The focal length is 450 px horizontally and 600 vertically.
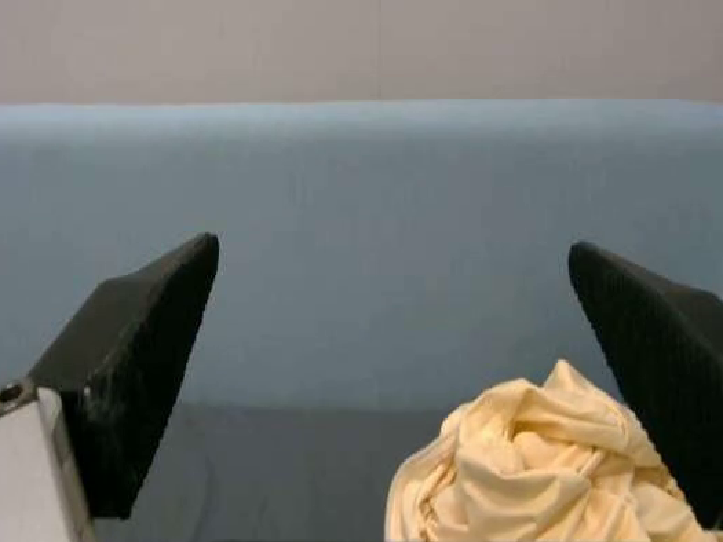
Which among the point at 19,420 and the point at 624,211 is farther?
the point at 624,211

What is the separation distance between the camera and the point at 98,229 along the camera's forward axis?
695 millimetres

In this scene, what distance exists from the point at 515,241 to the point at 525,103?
163mm

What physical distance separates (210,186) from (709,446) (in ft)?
2.24

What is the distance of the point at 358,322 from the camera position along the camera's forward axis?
0.71 metres

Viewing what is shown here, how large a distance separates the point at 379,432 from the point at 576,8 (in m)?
0.63

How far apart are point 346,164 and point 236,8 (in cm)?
31.3

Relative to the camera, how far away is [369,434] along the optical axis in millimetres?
633

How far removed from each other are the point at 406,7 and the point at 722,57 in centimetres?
55.9

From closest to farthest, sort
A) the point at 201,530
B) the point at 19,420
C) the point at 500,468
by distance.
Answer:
the point at 19,420
the point at 500,468
the point at 201,530

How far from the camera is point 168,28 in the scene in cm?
77.8

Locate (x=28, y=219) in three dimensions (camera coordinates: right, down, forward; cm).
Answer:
(-52.8, -6.1, 69.4)

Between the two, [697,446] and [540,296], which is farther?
[540,296]

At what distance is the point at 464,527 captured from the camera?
408 millimetres

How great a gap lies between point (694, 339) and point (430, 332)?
2.080 feet

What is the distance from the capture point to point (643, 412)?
99 millimetres

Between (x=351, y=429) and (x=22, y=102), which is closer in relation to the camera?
(x=351, y=429)

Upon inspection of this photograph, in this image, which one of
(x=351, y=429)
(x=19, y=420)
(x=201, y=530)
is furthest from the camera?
(x=351, y=429)

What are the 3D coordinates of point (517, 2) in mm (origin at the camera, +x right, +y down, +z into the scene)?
(270, -350, 765)

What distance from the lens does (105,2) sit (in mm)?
766

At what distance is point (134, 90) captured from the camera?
2.635ft

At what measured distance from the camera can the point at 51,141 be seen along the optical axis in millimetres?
679

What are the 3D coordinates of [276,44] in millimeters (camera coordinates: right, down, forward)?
(-152, -303, 786)
